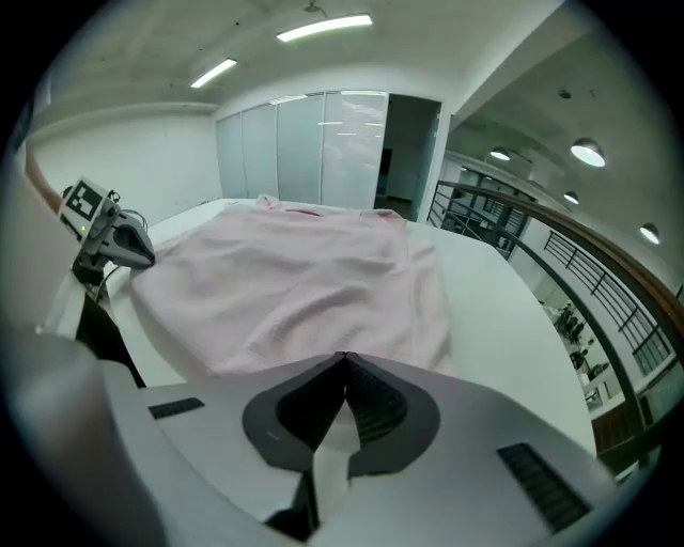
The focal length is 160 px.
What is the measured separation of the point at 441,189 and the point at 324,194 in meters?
2.33

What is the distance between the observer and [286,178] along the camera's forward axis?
108.35 inches

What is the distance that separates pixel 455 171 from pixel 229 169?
445.8 cm

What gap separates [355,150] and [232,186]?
8.064 feet

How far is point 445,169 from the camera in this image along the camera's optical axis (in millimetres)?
2525

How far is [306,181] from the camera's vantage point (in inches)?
111.49

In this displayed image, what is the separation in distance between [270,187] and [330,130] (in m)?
1.53

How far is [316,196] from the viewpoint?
3030 millimetres

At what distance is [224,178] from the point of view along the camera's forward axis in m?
2.48

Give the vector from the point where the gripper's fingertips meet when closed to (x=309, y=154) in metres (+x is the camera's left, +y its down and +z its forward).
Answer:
(0.664, -2.347, 2.435)

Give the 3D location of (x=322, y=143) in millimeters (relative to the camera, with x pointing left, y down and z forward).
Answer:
(409, -2351, 2344)

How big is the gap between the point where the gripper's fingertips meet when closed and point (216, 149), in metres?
4.04

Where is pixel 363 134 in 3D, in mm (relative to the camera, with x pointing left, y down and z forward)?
(-291, -2310, 2087)

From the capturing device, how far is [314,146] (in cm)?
247.4

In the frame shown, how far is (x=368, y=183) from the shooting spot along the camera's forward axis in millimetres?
2573

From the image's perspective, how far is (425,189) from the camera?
226.8cm

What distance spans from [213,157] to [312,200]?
222.1 centimetres

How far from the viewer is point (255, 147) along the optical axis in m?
2.30

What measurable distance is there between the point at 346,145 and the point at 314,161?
701 mm

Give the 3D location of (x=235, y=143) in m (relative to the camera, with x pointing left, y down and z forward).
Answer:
(2.045, -2.504, 2.152)
